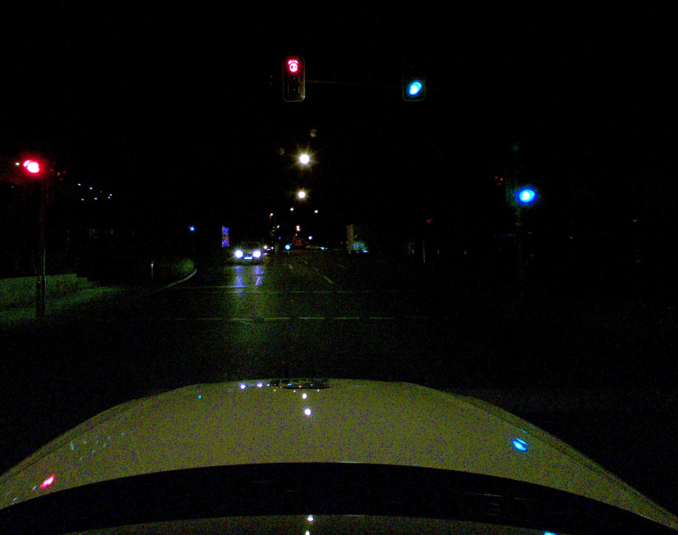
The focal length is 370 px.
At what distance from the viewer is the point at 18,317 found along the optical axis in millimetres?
6796

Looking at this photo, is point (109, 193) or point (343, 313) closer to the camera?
point (343, 313)

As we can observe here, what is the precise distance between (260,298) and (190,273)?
7656 mm

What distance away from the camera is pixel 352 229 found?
107 ft

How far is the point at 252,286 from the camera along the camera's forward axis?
12671 millimetres

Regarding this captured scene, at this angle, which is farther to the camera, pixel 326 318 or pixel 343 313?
pixel 343 313

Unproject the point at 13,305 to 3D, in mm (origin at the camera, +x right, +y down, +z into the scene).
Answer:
(-7527, 897, 7812)

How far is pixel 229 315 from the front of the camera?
7556 mm

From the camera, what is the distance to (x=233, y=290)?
457 inches

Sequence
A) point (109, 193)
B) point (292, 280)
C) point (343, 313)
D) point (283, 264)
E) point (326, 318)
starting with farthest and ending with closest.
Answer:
point (283, 264) > point (292, 280) > point (109, 193) > point (343, 313) > point (326, 318)

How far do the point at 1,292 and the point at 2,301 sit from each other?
0.69 feet

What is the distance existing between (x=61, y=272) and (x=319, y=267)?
47.1 feet

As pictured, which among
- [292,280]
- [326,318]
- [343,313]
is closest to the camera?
[326,318]

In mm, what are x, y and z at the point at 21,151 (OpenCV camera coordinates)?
(-6354, -2274, 6555)

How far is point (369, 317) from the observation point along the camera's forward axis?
7542 mm

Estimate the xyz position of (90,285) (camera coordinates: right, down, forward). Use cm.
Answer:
(-790, 61, 1095)

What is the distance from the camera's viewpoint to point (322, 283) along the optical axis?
1348cm

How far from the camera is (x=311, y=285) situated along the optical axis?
42.7 ft

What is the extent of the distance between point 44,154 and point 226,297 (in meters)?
5.82

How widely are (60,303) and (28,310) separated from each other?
39.5 inches

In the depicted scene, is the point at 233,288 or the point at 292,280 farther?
the point at 292,280

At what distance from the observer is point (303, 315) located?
24.9ft

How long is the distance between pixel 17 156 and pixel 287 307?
6.33 metres
